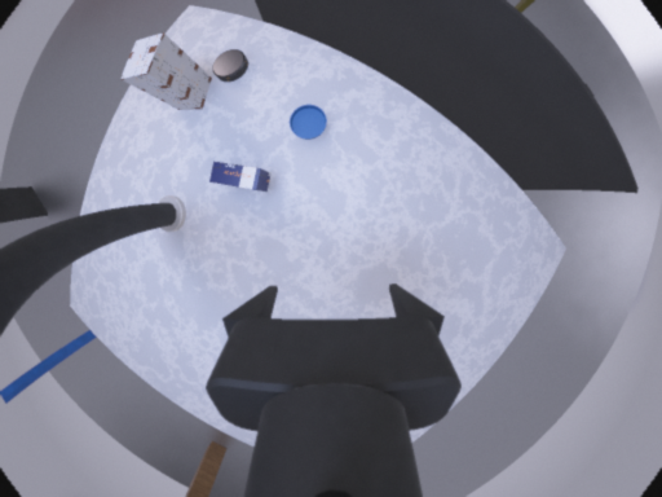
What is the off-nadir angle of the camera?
11 deg

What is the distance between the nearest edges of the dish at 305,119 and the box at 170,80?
0.231 meters

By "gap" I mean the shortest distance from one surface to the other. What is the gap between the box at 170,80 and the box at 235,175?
0.173 meters

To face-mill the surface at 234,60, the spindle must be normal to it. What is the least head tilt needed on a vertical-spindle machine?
1 deg

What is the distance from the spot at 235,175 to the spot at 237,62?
0.288 meters

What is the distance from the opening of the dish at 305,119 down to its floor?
0.015 meters

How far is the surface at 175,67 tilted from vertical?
0 deg

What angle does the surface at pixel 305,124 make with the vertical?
90 deg

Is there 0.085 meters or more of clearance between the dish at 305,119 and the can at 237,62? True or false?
true

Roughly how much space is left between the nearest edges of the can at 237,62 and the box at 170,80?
0.016 meters

